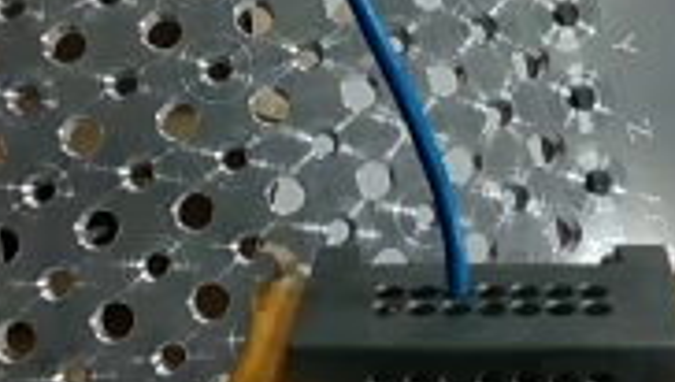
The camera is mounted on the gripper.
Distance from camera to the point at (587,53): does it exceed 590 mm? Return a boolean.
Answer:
false
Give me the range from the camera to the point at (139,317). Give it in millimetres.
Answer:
246 mm
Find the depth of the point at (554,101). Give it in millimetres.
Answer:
253 mm
